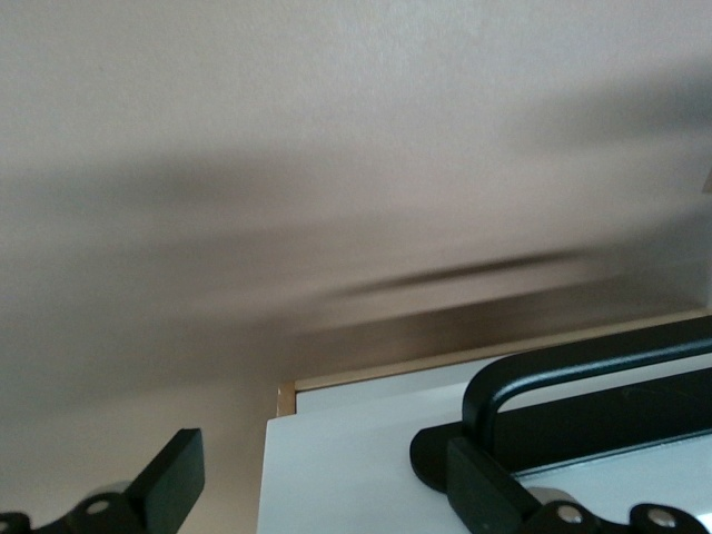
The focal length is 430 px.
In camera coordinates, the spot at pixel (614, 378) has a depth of 22 cm.
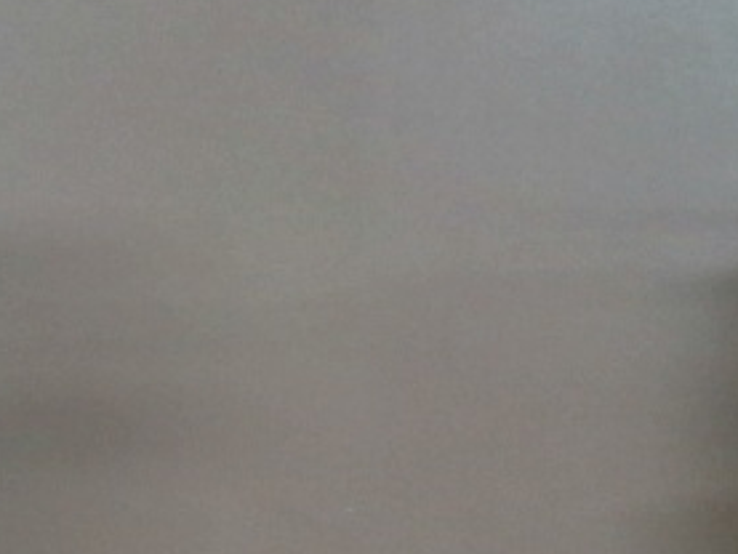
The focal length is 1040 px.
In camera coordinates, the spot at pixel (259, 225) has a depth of 53 cm.
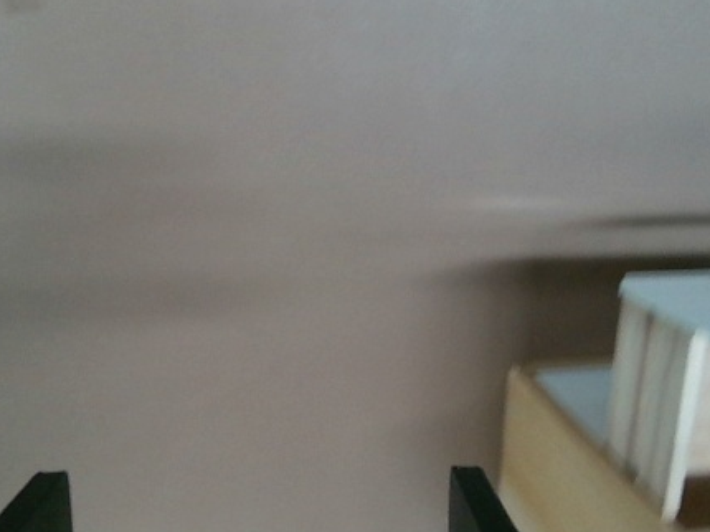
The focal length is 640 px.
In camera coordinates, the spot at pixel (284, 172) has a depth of 44 cm.
